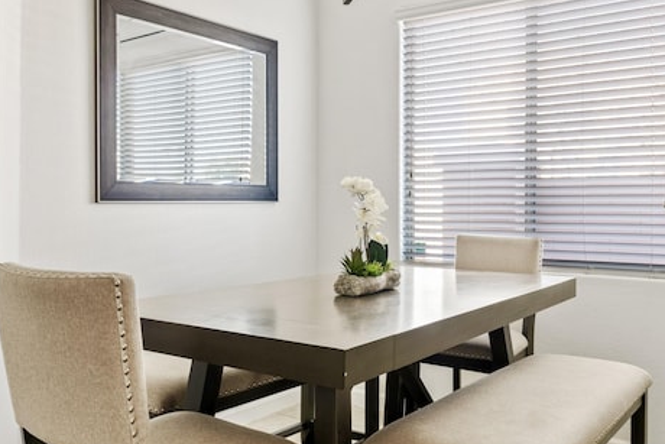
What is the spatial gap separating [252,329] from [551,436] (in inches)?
29.8

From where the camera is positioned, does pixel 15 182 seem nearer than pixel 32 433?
No

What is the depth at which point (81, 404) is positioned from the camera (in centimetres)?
125

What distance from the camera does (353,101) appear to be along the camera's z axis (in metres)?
3.80

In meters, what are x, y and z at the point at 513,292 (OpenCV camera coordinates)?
(0.59, 0.23, 2.13)

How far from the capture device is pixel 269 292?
7.00 feet

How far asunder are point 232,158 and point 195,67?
1.62 ft

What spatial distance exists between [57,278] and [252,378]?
114 cm

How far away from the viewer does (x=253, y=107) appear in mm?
3491

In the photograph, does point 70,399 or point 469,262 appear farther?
point 469,262

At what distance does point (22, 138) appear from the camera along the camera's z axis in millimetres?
2453

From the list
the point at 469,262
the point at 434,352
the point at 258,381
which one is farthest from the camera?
the point at 469,262

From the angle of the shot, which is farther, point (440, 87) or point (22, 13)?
point (440, 87)

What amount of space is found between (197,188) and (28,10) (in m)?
1.06

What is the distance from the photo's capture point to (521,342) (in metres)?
2.81

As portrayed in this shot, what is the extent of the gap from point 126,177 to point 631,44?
2327mm

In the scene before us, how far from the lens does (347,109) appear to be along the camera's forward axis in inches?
151

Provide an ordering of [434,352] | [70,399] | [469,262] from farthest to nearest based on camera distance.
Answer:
[469,262] → [434,352] → [70,399]

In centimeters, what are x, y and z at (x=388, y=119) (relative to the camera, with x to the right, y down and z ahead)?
(31, -58, 368)

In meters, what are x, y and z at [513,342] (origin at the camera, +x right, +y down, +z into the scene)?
(0.77, 0.51, 2.76)

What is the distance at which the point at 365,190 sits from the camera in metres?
2.10

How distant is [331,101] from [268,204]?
2.51 ft

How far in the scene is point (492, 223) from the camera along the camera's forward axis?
336 centimetres
